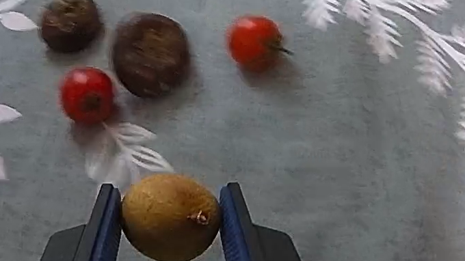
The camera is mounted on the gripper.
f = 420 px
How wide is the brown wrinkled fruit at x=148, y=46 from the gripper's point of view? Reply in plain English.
Roughly 3.9 cm.
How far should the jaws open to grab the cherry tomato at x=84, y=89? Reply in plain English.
My estimate is 2.6 cm.
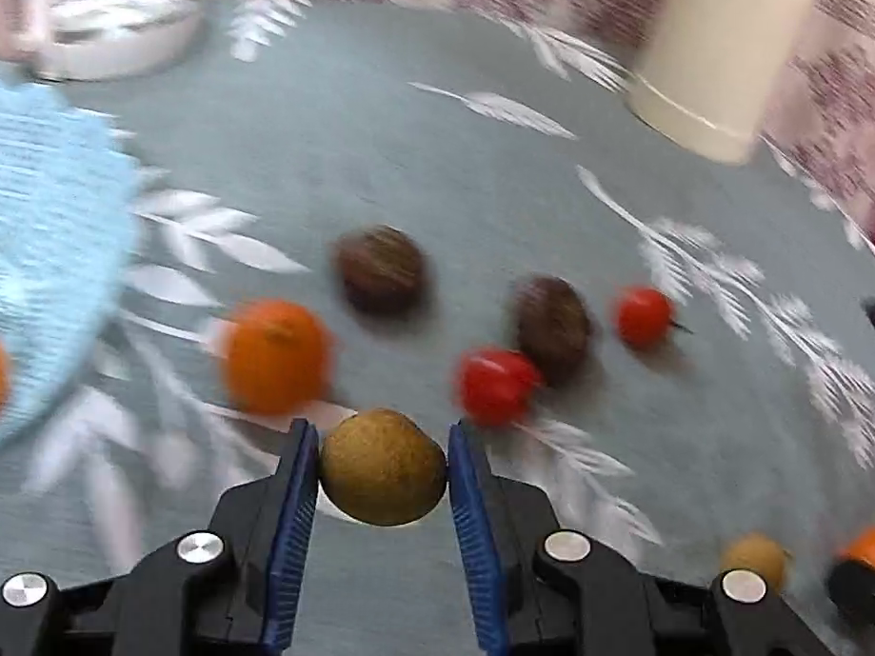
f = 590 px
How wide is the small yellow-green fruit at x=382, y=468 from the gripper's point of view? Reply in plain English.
Roughly 2.6 cm.
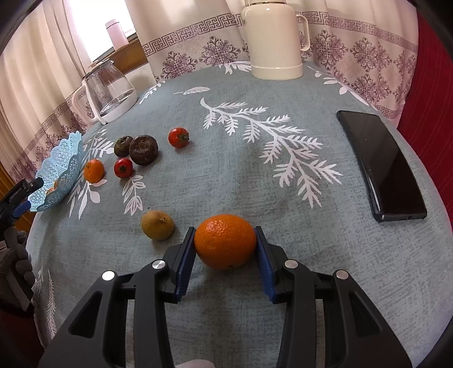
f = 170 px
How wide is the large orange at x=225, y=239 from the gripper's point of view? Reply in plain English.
Roughly 3.7 cm.
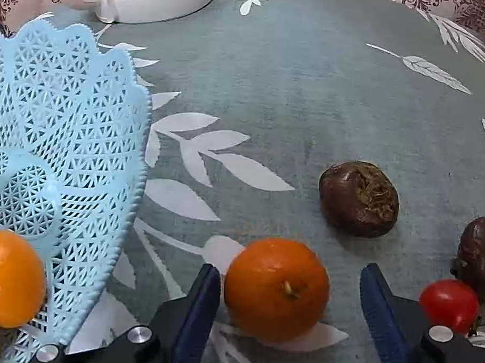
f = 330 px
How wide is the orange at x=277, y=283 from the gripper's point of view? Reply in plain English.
Roughly 3.7 cm.
